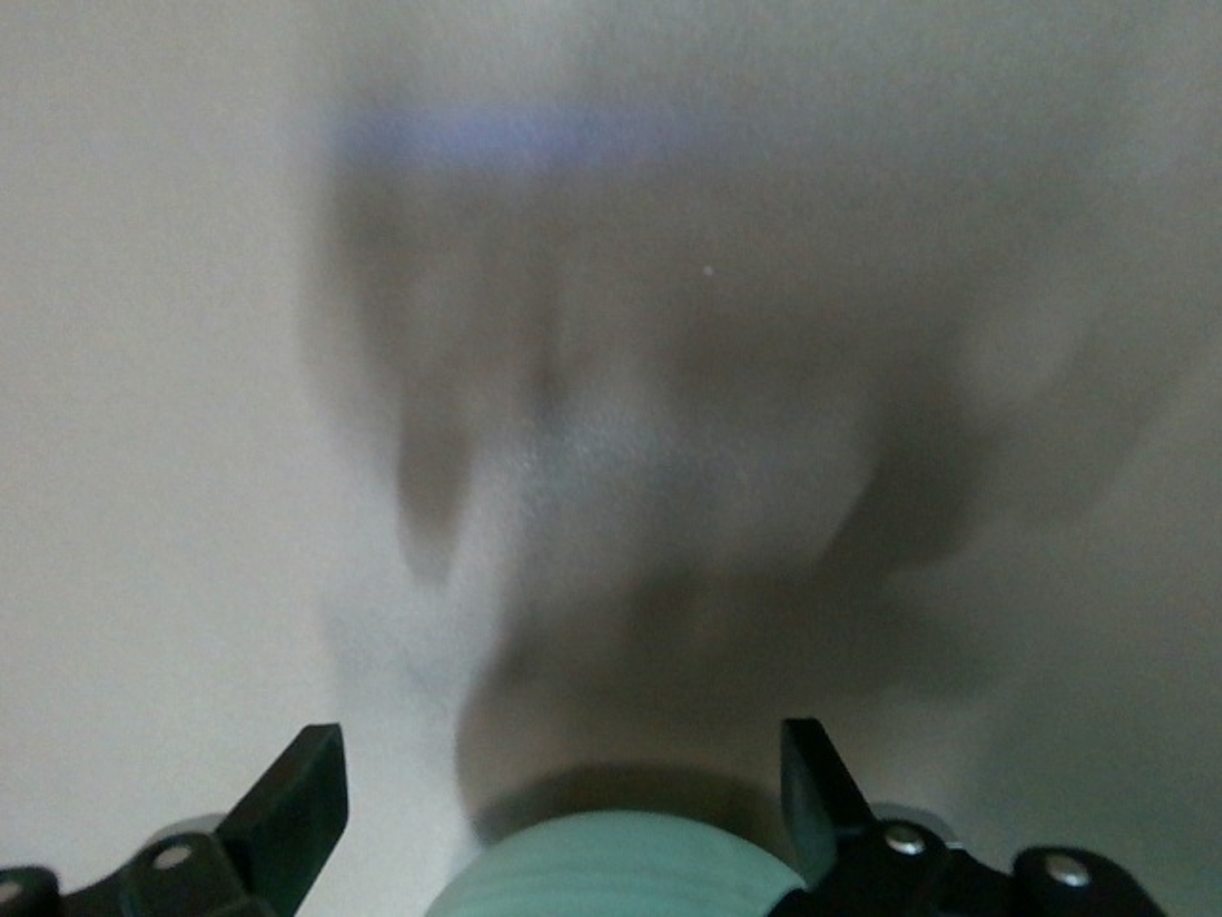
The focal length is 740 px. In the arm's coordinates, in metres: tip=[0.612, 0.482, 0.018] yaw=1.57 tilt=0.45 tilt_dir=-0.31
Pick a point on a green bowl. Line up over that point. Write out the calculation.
Green bowl: pixel (600, 864)
Where the gripper would land: (581, 669)
Error right in the image ~ 0.009 m
Error up in the image ~ -0.029 m
Image right, in the arm's axes = (cos(yaw), sin(yaw)) = (cos(1.57), sin(1.57)) = (0.001, 1.000)
Image up, in the arm's axes = (-sin(yaw), cos(yaw)) = (-1.000, 0.001)
Move = error right * image right + error up * image up = 0.009 * (0.001, 1.000) + (-0.029) * (-1.000, 0.001) = (0.029, 0.009) m
New position = tip + move = (0.612, 0.482) + (0.029, 0.009) = (0.641, 0.491) m
Distance to move = sqrt(0.029**2 + 0.009**2) = 0.030 m
Already lined up (within 0.02 m)? 0.030 >= 0.02, so no
